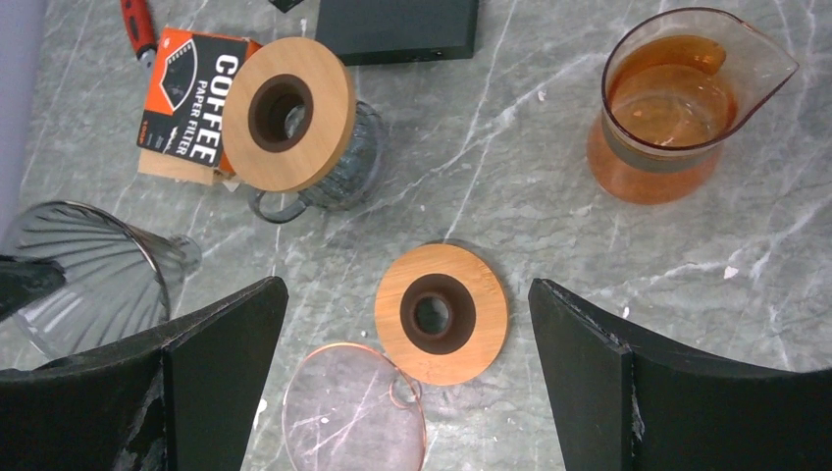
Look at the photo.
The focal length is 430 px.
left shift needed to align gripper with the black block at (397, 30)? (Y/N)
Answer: Y
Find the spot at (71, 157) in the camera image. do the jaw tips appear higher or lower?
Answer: lower
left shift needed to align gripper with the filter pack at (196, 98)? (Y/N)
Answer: Y
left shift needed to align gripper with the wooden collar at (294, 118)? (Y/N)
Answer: Y
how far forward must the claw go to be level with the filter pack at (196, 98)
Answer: approx. 303 mm
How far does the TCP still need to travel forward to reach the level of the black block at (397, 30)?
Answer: approx. 307 mm
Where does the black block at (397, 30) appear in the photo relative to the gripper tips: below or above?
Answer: above
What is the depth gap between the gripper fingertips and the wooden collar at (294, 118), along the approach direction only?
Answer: approx. 206 mm
